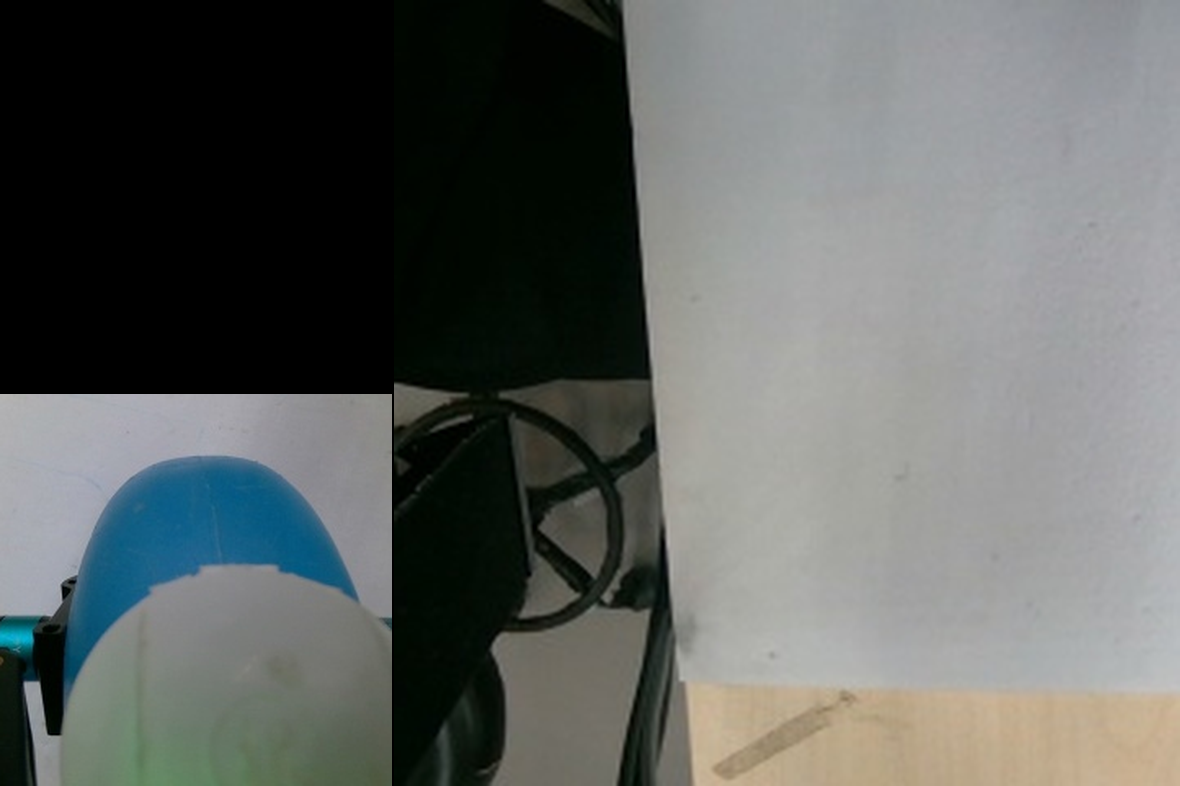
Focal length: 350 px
Is the point at column 13, row 499 further back in the scene than the white cap at column 259, row 680? (yes/no)
Answer: Yes.
Estimate the distance that separates the white cap at column 259, row 680 and the point at column 152, row 716.
Answer: 0.8 inches.
Who's farther from the camera here, the point at column 237, row 419 or the point at column 245, row 690?
Answer: The point at column 237, row 419.
Please report the distance between the lens and the point at column 152, row 716.
Answer: 2.5 inches.
How far back from the lens is the point at column 366, row 546?
Answer: 11.2 inches.
How long would a straight line from the point at column 366, row 546 to the point at column 293, row 736 be?
Answer: 10.0 inches.
